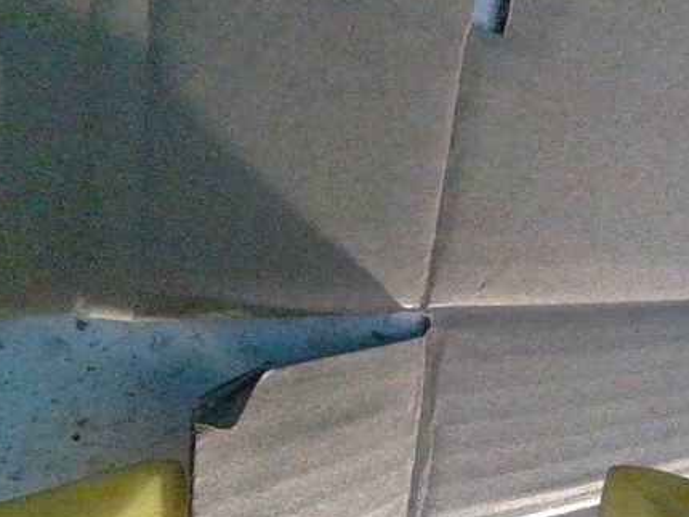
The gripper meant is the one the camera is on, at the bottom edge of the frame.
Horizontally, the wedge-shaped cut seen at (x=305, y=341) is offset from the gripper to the left.
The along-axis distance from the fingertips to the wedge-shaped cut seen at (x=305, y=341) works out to 2.2 centimetres.
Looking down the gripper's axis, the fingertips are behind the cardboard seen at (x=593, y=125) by 5.6 centimetres.
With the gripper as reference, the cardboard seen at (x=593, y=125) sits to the right.
